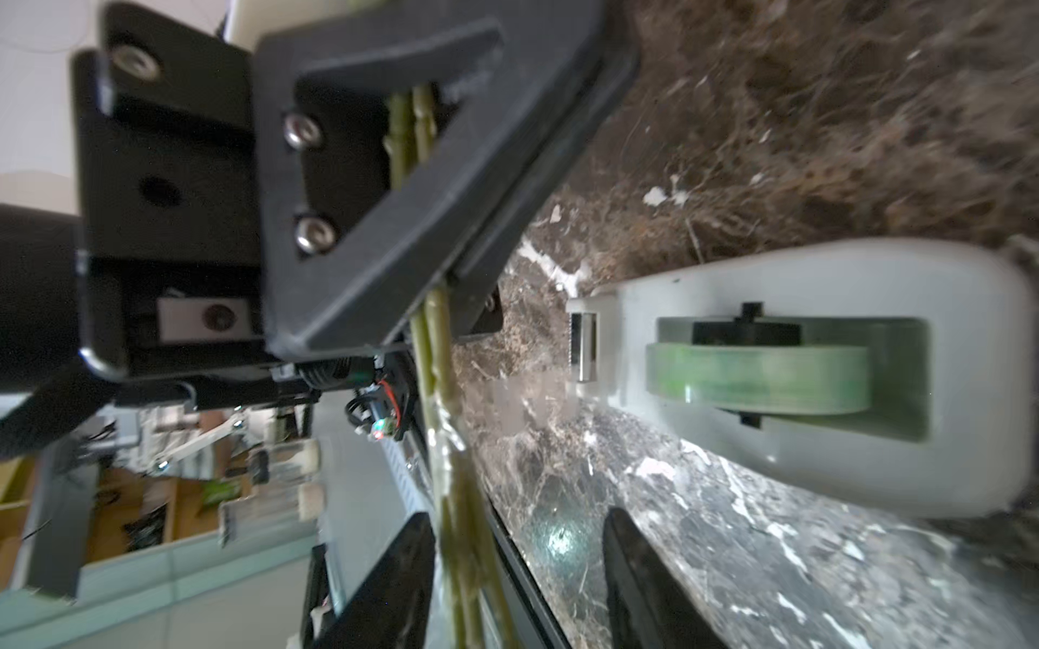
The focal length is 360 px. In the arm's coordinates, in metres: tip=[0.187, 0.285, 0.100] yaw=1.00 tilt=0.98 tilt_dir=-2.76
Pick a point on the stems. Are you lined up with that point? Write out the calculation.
Stems: pixel (455, 532)
Going straight down, the gripper lands at: (689, 458)
Gap right in the image ≈ 0.007 m (measured in the arm's xy plane; from this camera angle, the point appears left of the landing spot)
Gap up in the image ≈ 0.009 m (measured in the arm's xy plane; from this camera angle, the point appears below the landing spot)
Image right, in the arm's axes = (cos(yaw), sin(yaw)) = (cos(1.00), sin(1.00)) = (0.540, 0.841)
Image up, in the arm's axes = (-sin(yaw), cos(yaw)) = (-0.841, 0.540)
Move = gap right × image right + gap up × image up = 0.007 × (0.540, 0.841) + 0.009 × (-0.841, 0.540) = (-0.004, 0.011) m
Goal = tip + move = (0.187, 0.285) + (-0.004, 0.011) = (0.183, 0.296) m
Length of the move = √((-0.004)² + 0.011²) = 0.012 m
Lined up (within 0.02 m)? 0.012 < 0.02, so yes
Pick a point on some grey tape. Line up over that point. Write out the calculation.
Grey tape: pixel (787, 365)
Going straight down, the gripper lands at: (689, 458)
Gap right in the image ≈ 0.048 m
Gap up in the image ≈ 0.042 m
Image right, in the arm's axes = (cos(yaw), sin(yaw)) = (cos(1.00), sin(1.00)) = (0.540, 0.841)
Image up, in the arm's axes = (-sin(yaw), cos(yaw)) = (-0.841, 0.540)
Move = gap right × image right + gap up × image up = 0.048 × (0.540, 0.841) + 0.042 × (-0.841, 0.540) = (-0.009, 0.063) m
Goal = tip + move = (0.187, 0.285) + (-0.009, 0.063) = (0.178, 0.348) m
Length of the move = √((-0.009)² + 0.063²) = 0.064 m
Lined up before moving (within 0.02 m)? 0.064 ≥ 0.02, so no
